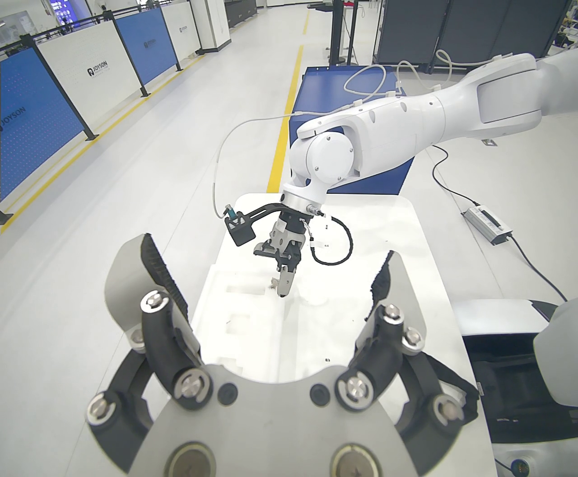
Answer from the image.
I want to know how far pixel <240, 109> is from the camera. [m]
2.734 metres.
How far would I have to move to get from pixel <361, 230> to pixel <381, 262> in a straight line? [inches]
Around 4.7 inches, point to point.
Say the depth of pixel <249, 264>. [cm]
Looks like 60.3 centimetres.
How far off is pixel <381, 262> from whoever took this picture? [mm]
576 millimetres, roughly.
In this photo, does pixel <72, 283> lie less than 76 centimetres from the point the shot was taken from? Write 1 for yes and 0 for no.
0
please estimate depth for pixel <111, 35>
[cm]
About 265.7 centimetres from the camera.
